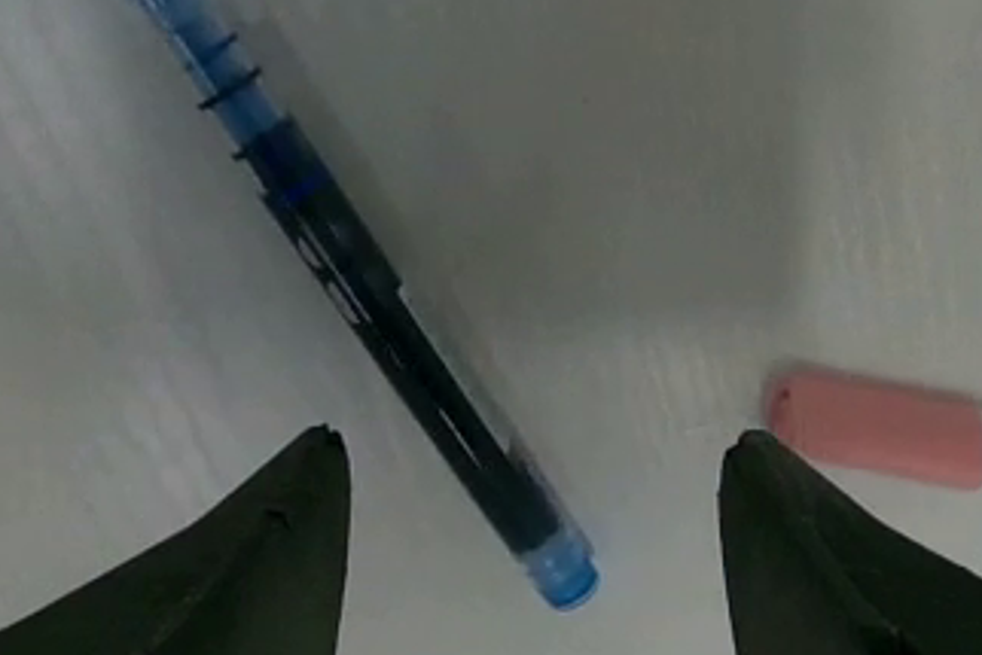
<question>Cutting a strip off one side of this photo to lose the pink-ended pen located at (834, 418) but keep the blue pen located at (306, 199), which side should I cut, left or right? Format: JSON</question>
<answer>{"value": "right"}</answer>
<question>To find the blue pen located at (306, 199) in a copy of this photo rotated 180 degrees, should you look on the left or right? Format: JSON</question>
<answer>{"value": "right"}</answer>
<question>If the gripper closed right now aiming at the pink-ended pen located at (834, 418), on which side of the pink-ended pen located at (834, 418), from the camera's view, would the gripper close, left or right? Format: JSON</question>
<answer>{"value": "left"}</answer>
